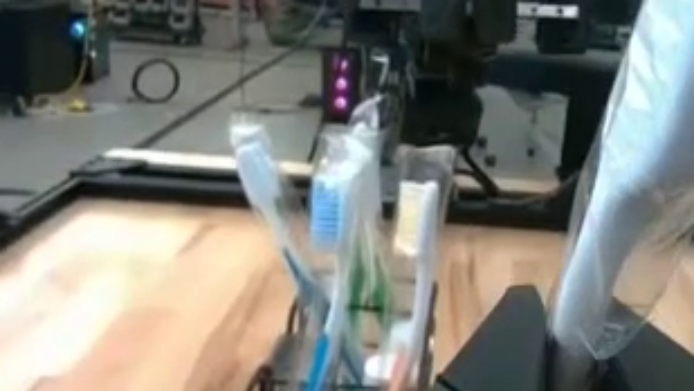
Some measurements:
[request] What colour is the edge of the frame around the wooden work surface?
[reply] The edge of the frame is black.
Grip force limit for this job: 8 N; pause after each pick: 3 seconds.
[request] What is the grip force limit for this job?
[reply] The grip force limit is 8 N.
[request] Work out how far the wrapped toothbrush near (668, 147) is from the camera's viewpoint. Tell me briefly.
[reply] Roughly 6.9 centimetres.
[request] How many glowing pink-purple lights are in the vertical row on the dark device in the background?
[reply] There are three glowing lights in the row.
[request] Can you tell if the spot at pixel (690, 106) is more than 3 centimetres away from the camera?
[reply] yes
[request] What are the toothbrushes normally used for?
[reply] Cleaning teeth.
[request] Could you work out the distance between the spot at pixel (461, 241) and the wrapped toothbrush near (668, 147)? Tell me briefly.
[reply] The distance is about 69.7 centimetres.
